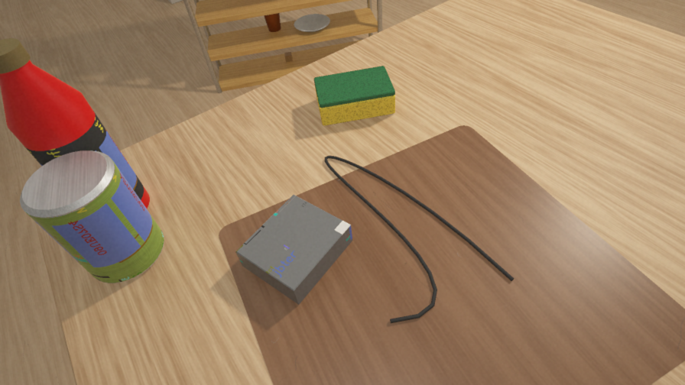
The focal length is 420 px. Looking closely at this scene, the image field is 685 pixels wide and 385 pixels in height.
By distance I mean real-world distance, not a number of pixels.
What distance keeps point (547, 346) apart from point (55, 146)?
43.6cm

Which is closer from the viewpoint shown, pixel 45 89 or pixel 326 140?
pixel 45 89

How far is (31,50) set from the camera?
2110mm

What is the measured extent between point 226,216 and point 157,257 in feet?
0.255

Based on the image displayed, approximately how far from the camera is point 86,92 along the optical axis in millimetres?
1799

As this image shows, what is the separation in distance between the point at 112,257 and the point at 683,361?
18.32 inches

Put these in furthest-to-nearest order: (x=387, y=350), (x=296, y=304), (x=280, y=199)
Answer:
(x=280, y=199) > (x=296, y=304) > (x=387, y=350)

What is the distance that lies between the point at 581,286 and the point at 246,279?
295mm

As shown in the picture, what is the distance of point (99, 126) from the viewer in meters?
0.385

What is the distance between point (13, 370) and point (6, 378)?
0.062 feet

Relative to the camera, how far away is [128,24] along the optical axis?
2.211 metres

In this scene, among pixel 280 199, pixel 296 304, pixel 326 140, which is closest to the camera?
pixel 296 304

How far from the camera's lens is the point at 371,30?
1634mm

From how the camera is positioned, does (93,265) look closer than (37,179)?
No

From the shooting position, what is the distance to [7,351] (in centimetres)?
103.3

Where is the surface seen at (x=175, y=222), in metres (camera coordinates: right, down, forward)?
(-0.178, 0.032, 0.442)

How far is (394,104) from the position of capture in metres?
0.517

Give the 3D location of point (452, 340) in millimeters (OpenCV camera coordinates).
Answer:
(89, 119, 333)

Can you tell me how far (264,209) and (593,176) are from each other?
34.6cm

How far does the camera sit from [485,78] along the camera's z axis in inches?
22.16

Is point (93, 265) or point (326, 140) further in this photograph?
point (326, 140)

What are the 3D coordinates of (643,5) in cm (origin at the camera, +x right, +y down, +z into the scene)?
(134.7, -83.7, 186.1)

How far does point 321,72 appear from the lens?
0.609 meters
